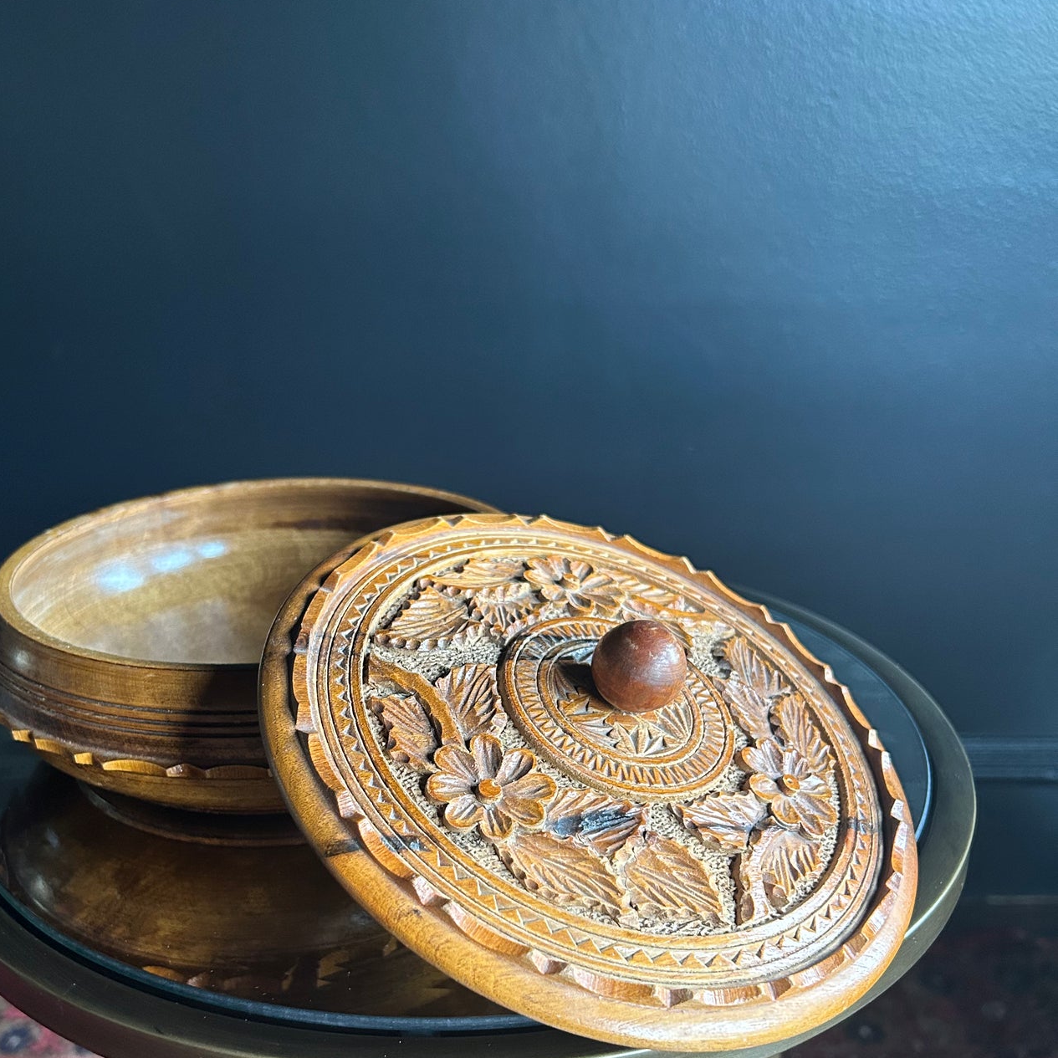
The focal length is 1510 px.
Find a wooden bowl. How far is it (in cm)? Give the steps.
Location: (166, 632)
Opposite edges: (16, 738), (393, 482)
Size in the image = sqrt((393 - 16)^2 + (738 - 482)^2) = 456 px
True size ≈ 18.9 cm
Depth = focal length * true size / size in the image = 1510 * 18.9 / 456 = 62.6 cm
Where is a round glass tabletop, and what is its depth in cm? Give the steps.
Location: (264, 893)
Opposite edges: (14, 909), (925, 829)
Size in the image = sqrt((925 - 14)^2 + (909 - 829)^2) = 915 px
True size ≈ 32.0 cm
Depth = focal length * true size / size in the image = 1510 * 32.0 / 915 = 52.8 cm
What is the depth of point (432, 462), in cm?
100.2
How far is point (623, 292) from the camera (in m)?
0.937
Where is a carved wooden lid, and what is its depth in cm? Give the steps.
Location: (591, 789)
Opposite edges: (282, 611), (896, 949)
Size in the image = sqrt((896 - 282)^2 + (949 - 611)^2) = 701 px
True size ≈ 22.8 cm
Depth = focal length * true size / size in the image = 1510 * 22.8 / 701 = 49.1 cm
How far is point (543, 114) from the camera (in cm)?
88.4
